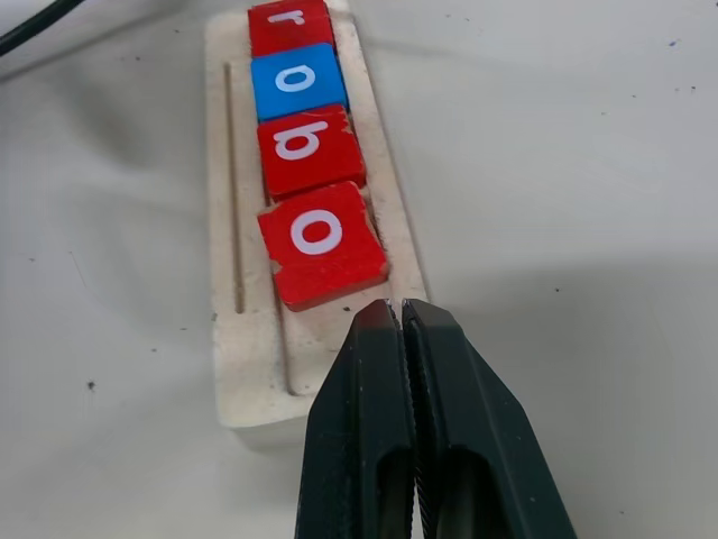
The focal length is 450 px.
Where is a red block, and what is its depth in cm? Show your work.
Pixel: (325, 252)
Edges: (272, 262), (371, 227)
Apparent span = √((371 − 272)² + (262 − 227)²) = 105 px
Actual span ≈ 2.9 cm
Depth = focal length × actual span ÷ apparent span = 450 × 2.9 ÷ 105 = 12.4 cm
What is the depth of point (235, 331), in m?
0.12
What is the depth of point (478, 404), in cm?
6.5
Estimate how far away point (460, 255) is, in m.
0.14
